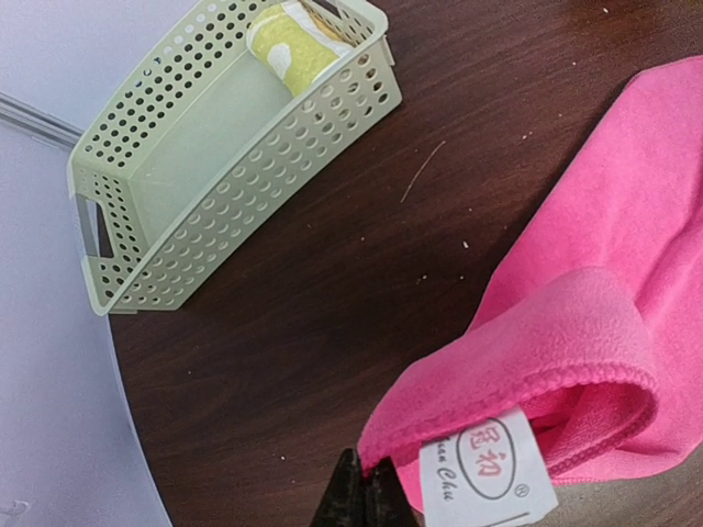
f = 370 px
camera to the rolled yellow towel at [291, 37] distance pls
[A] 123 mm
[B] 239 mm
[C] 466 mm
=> B
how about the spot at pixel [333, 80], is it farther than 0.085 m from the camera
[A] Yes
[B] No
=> A
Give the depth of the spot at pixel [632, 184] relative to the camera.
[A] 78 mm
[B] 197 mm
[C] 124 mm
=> B
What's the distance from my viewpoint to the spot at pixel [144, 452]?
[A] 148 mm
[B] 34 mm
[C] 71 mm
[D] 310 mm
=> D
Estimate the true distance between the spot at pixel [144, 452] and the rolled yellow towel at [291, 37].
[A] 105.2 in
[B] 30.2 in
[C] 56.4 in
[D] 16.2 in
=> D
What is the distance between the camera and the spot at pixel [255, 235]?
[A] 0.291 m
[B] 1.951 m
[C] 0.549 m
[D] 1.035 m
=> A
